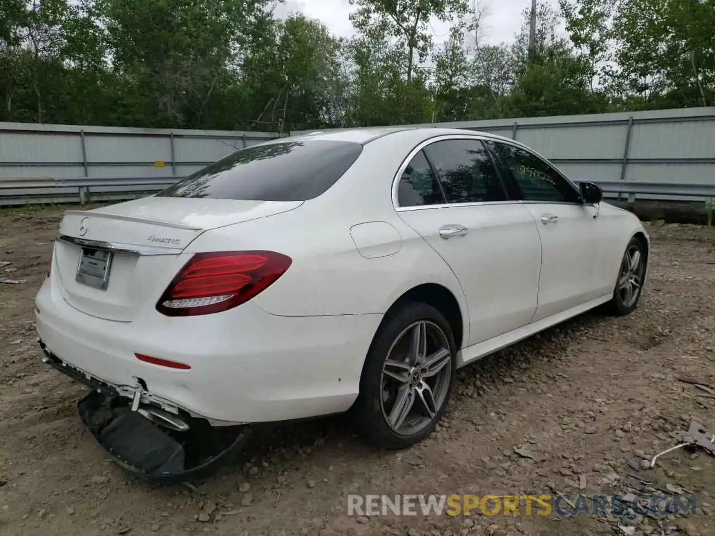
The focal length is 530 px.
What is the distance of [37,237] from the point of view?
9039mm

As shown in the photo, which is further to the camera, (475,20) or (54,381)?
(475,20)

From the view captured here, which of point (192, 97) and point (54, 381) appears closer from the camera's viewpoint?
point (54, 381)

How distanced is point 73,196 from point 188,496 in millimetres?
14337

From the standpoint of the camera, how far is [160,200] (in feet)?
8.96

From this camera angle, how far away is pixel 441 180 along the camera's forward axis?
2982mm

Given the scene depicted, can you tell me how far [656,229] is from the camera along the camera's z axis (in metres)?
9.99

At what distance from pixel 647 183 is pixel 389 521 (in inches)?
426

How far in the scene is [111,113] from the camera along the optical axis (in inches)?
793

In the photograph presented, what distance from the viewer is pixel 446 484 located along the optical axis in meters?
2.40

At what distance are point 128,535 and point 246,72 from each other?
72.0 ft

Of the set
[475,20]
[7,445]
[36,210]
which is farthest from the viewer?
[475,20]

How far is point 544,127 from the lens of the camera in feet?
47.9

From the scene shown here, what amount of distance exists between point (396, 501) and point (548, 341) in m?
2.36

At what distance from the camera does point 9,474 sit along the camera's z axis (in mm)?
2482

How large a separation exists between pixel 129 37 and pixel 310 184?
19.7 m

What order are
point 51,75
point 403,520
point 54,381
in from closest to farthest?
point 403,520
point 54,381
point 51,75

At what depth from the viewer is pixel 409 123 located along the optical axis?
23.0 metres

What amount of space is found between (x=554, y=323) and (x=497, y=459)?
1402 mm

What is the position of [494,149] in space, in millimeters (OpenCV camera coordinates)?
(897, -773, 3463)

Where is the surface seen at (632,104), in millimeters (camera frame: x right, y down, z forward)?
(11770, -7004, 22703)

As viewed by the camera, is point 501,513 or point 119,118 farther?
point 119,118

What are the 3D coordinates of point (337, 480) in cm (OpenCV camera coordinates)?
(-9, 98, 244)
